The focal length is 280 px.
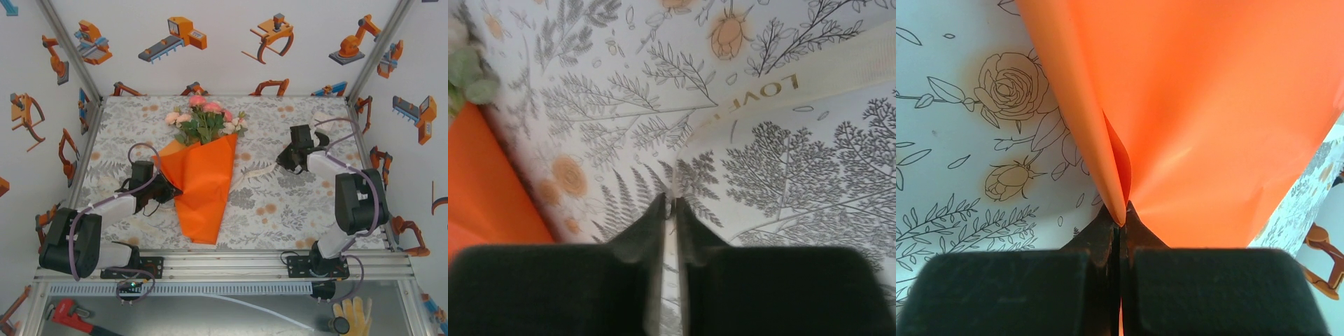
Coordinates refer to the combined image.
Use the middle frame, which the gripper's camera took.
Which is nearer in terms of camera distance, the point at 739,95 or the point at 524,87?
the point at 739,95

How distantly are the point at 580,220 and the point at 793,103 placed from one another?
0.210m

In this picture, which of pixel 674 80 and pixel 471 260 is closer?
pixel 471 260

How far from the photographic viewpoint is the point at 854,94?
4.84 inches

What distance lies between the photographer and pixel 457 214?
227 mm

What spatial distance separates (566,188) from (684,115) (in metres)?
0.143

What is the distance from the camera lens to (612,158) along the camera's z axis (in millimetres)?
209

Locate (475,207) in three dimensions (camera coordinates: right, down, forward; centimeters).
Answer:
(-16.6, 3.4, 22.8)

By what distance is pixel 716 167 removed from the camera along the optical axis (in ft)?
0.559

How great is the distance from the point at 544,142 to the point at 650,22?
14.4cm

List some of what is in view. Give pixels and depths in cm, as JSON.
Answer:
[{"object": "leaf", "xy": [465, 70], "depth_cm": 22.3}, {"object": "ribbon", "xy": [840, 66], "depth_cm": 12.1}]

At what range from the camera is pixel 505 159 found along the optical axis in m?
0.258

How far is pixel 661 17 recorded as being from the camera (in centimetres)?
15.0

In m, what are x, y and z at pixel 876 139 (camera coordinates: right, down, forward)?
(0.094, -0.013, 0.126)

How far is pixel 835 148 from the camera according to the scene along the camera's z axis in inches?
5.33

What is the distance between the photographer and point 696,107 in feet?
0.529

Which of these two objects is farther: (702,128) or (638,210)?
(702,128)

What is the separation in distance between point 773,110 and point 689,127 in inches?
1.96
